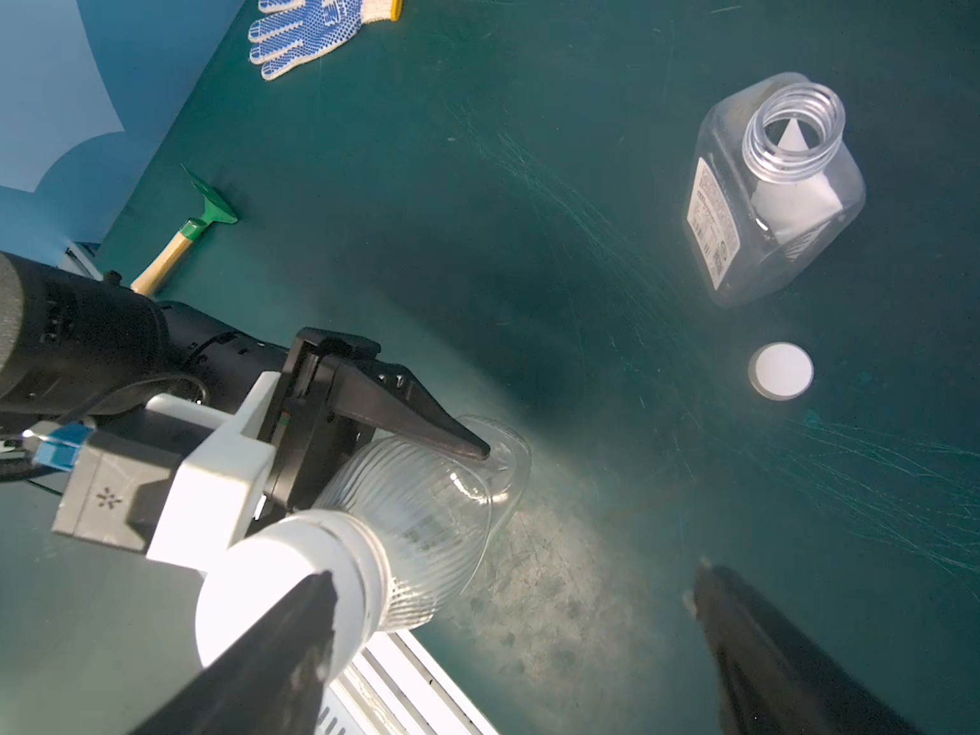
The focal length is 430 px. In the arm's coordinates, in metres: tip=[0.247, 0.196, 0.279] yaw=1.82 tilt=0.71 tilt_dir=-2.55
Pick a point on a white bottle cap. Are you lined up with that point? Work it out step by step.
White bottle cap: at (781, 366)
Going straight down, the gripper lands at: (609, 491)
Offset right in the image ≈ 0.129 m
Offset up in the image ≈ 0.088 m
Image right, in the arm's axes = (cos(yaw), sin(yaw)) = (cos(1.82), sin(1.82)) = (-0.247, 0.969)
Image up, in the arm's axes = (-sin(yaw), cos(yaw)) = (-0.969, -0.247)
Move = offset right × image right + offset up × image up = 0.129 × (-0.247, 0.969) + 0.088 × (-0.969, -0.247) = (-0.117, 0.103) m
New position = tip + move = (0.247, 0.196) + (-0.117, 0.103) = (0.130, 0.299) m
Length of the move = √((-0.117)² + 0.103²) = 0.156 m
Lined up (within 0.02 m)? 0.156 ≥ 0.02, so no
